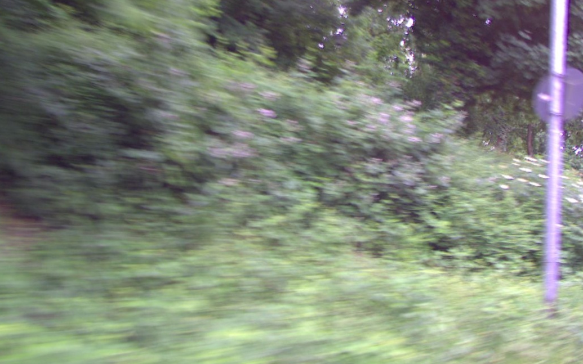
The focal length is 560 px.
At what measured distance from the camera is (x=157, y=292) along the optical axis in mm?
4622

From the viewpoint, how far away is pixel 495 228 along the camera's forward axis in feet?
30.6

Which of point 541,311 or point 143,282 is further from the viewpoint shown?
point 541,311

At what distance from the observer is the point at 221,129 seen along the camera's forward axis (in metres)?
7.16

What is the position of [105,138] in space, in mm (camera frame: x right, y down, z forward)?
(-2272, -513, 6801)

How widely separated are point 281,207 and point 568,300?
3.77 meters

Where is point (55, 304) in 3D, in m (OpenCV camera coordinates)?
(-1.70, 0.85, 3.91)

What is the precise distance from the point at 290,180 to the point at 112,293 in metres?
3.61

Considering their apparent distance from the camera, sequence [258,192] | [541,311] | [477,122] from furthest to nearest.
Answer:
[477,122], [258,192], [541,311]

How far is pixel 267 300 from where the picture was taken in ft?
17.3

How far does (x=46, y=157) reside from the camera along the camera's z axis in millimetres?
6520

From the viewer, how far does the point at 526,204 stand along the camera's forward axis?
1001 centimetres

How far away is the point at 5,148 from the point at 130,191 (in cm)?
144

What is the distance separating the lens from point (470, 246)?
364 inches

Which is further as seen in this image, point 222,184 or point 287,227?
point 287,227

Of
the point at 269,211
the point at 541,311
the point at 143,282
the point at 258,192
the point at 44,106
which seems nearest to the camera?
the point at 143,282

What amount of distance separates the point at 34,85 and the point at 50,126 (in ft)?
3.66

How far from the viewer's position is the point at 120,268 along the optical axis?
15.4ft

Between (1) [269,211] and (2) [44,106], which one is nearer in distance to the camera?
(2) [44,106]

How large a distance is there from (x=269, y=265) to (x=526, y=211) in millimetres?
6139

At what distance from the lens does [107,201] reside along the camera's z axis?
6348mm

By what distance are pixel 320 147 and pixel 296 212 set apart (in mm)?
1459

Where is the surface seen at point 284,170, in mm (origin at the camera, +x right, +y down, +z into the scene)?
(-119, -171, 8689)
